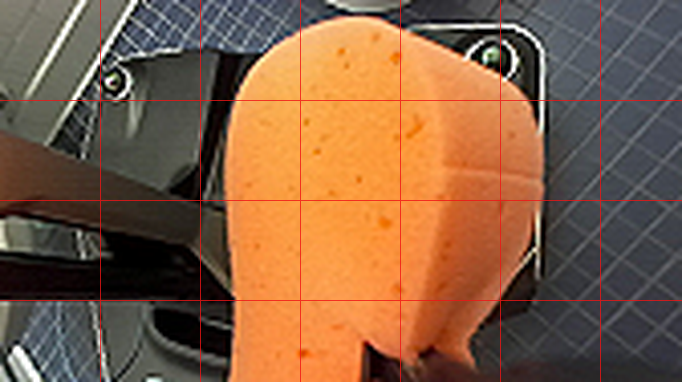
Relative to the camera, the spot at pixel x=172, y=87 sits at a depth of 54.0 centimeters.
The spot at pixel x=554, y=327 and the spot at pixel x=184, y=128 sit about 68.0 centimeters from each other.
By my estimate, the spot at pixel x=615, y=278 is 57.7 centimeters from the camera.
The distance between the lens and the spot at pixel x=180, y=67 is 54.4 centimeters.
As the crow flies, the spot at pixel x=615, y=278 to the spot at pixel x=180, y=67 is 77.3 centimeters.
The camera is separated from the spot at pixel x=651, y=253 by 56.2 centimeters.
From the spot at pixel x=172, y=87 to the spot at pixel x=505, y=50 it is 45.8 centimeters.
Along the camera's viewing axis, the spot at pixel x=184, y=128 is 51.6 centimeters out.
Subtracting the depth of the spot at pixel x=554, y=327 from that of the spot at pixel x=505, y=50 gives -22.4 centimeters.
